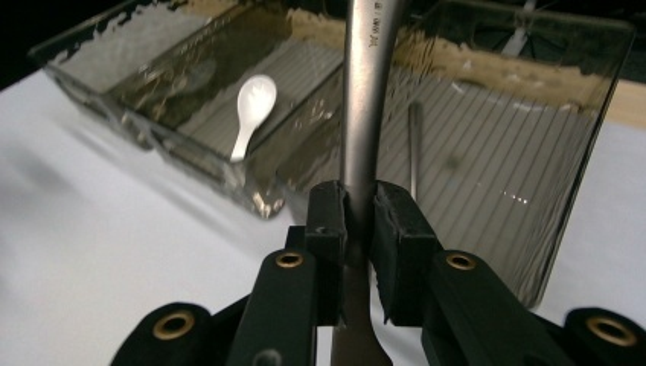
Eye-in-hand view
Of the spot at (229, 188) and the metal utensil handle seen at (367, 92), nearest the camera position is the metal utensil handle seen at (367, 92).
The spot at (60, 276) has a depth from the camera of twenty-seven centimetres.
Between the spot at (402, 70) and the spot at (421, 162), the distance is nine centimetres.
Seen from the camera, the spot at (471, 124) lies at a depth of thirty-one centimetres.
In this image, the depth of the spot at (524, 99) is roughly thirty-two centimetres.
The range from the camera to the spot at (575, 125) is thirty centimetres.
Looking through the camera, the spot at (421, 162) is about twenty-nine centimetres away.
